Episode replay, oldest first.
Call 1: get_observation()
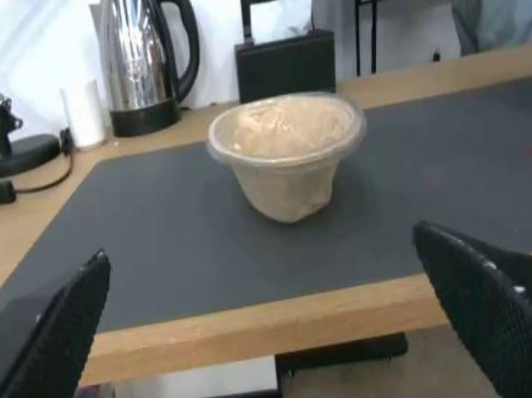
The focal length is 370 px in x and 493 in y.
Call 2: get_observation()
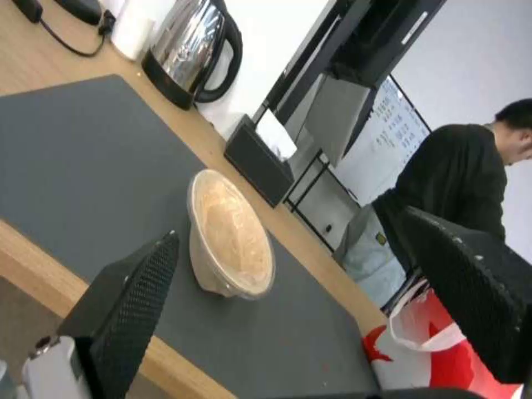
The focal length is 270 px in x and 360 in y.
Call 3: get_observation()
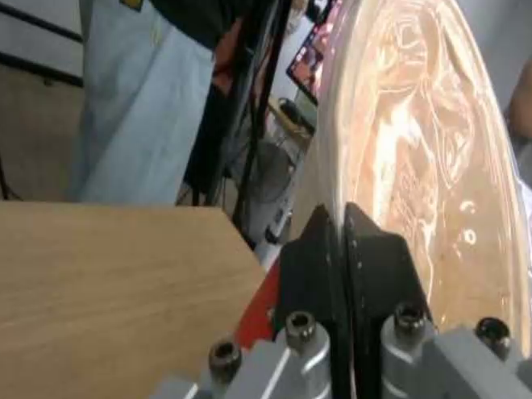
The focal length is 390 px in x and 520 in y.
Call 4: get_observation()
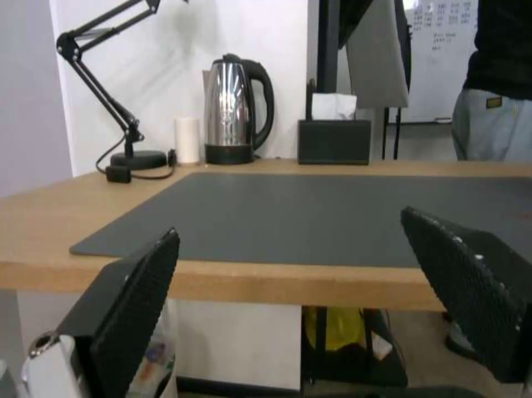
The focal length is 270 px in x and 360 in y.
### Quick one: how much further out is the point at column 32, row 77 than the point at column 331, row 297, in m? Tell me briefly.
About 0.614 m.

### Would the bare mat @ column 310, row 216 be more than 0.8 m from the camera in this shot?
No.

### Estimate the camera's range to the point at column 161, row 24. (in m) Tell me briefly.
0.836 m, roughly.

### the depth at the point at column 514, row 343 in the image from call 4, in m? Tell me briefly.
Roughly 0.069 m from the viewpoint.

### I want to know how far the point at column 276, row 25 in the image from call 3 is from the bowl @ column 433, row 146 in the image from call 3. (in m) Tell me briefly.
Somewhere around 0.890 m.

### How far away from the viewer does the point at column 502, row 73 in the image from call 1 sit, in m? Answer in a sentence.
It's 0.709 m away.

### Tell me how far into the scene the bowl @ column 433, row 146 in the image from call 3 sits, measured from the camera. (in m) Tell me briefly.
Somewhere near 0.214 m.

